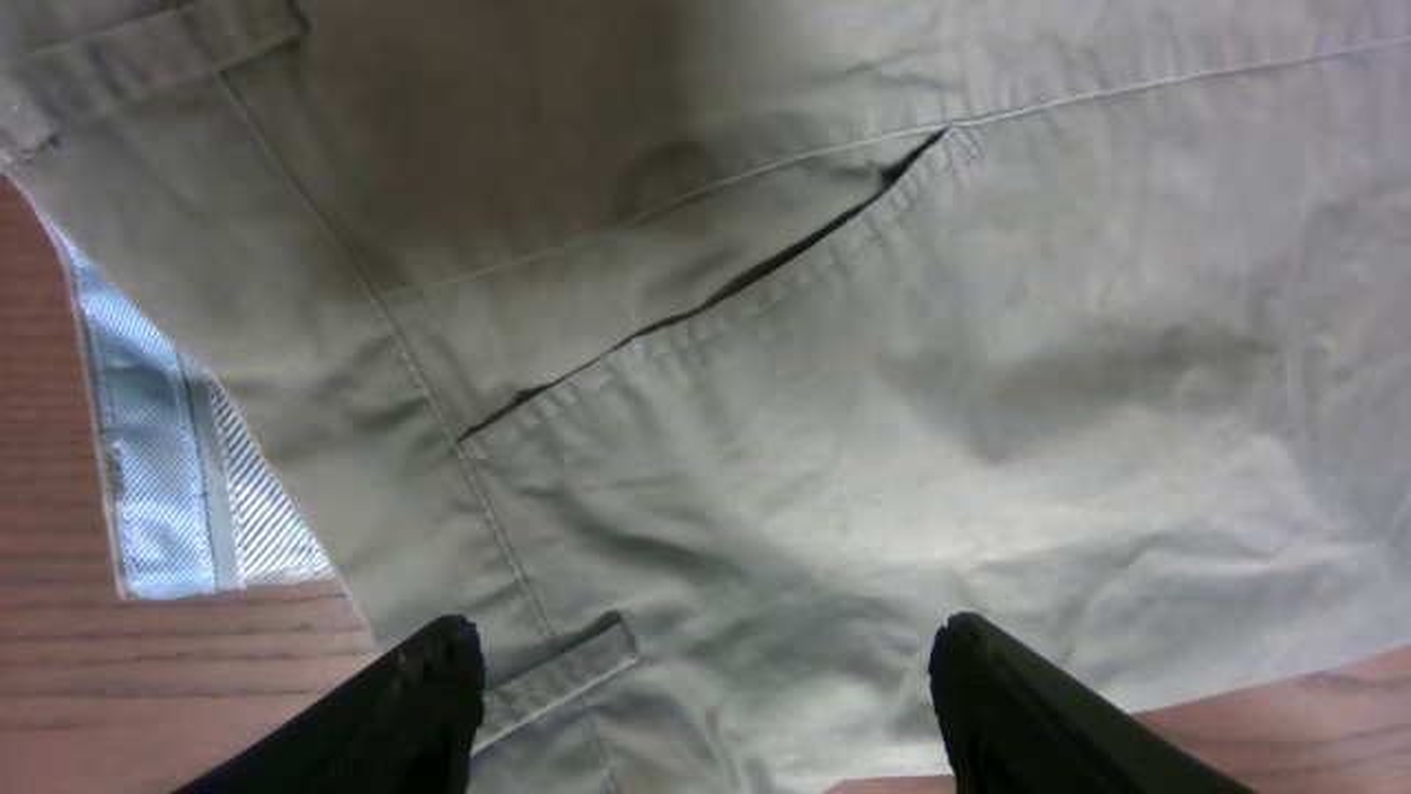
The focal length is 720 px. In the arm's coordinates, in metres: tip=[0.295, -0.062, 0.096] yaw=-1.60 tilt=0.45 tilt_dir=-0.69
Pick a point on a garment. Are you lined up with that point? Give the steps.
Garment: pixel (688, 442)
Going straight down, the gripper lands at: (598, 481)
Error right in the picture ≈ 0.025 m
Error up in the picture ≈ 0.011 m
Picture right, in the arm's axes = (cos(yaw), sin(yaw)) = (cos(-1.60), sin(-1.60)) = (-0.029, -1.000)
Picture up, in the arm's axes = (-sin(yaw), cos(yaw)) = (1.000, -0.029)
Move = error right * picture right + error up * picture up = 0.025 * (-0.029, -1.000) + 0.011 * (1.000, -0.029) = (0.010, -0.025) m
New position = tip + move = (0.295, -0.062) + (0.010, -0.025) = (0.305, -0.087) m
Distance to move = sqrt(0.010^2 + (-0.025)^2) = 0.027 m
Lined up (within 0.02 m)? 0.027 >= 0.02, so no
